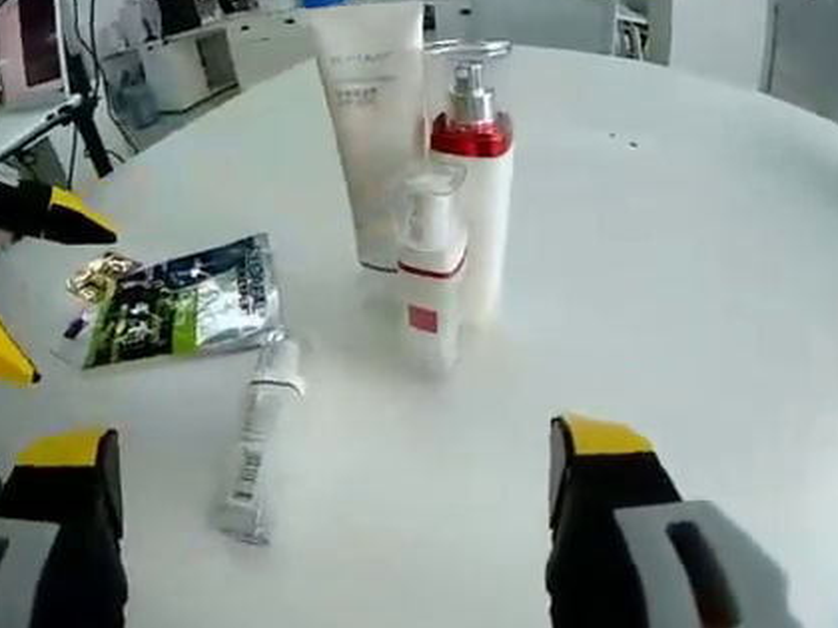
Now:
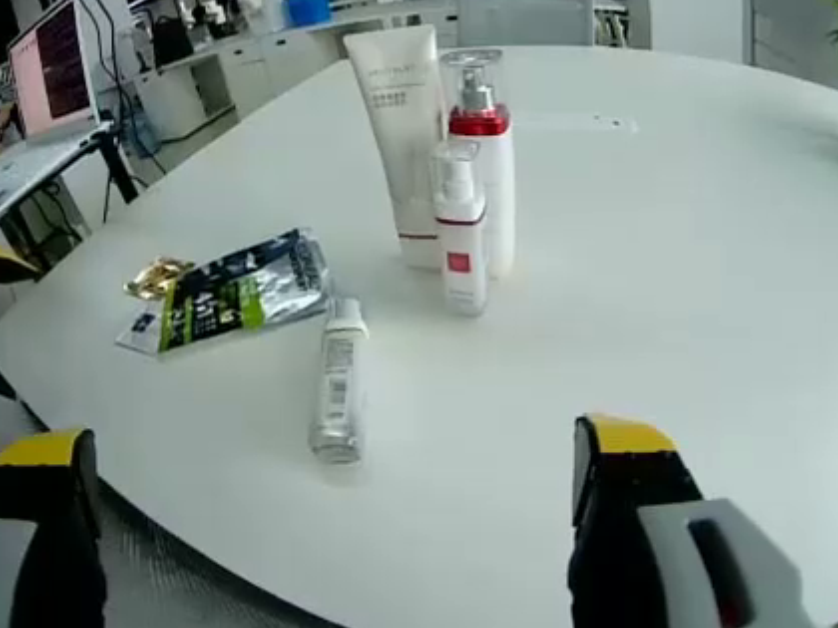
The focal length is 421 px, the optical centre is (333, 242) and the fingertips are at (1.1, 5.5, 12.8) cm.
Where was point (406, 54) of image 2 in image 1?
[380, 38]
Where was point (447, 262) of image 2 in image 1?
[409, 317]
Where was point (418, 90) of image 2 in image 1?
[393, 87]
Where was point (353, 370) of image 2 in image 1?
[273, 439]
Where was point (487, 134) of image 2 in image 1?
[481, 155]
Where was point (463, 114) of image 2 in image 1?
[452, 125]
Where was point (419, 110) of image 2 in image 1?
[394, 113]
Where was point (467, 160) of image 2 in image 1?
[447, 193]
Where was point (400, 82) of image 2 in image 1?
[370, 75]
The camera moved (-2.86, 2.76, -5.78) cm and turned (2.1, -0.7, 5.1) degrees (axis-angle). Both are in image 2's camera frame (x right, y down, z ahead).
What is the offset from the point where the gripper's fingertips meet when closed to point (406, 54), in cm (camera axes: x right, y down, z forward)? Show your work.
Same point in image 1: (380, 38)
Lens distortion: too large to triangulate
Depth ≈ 24.5 cm
Right of the camera ≈ 4.6 cm
Down from the camera ≈ -11.9 cm
Offset = (right, down, depth) - fingertips = (4.6, -11.9, 24.5) - (1.1, 5.5, 12.8) = (3.5, -17.4, 11.7) cm
Is that point where the fingertips would close? no
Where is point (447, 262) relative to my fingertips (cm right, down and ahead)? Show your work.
Same point in image 1: (409, 317)
Lens distortion: small
Corrected for the turn = (409, 317) rotated by (-2.1, 0.7, -5.1) degrees = (422, 326)
Parallax in y = 326 - 262 = 64 px
Pixels from centre = 326 - 242 = 84 px
Depth = (focal length * move down - pixels from centre * move ahead) / parallax = (421 * 2.76 - 84 * (-5.78)) / 64 = (1161.96 - (-485.52)) / 64 = 1647.48 / 64 = 25.7 cm
Right of the camera ≈ 7.2 cm
Down from the camera ≈ 1.2 cm
Offset = (right, down, depth) - fingertips = (7.2, 1.2, 25.7) - (1.1, 5.5, 12.8) = (6.1, -4.3, 12.9) cm
Is that point where the fingertips would close? no
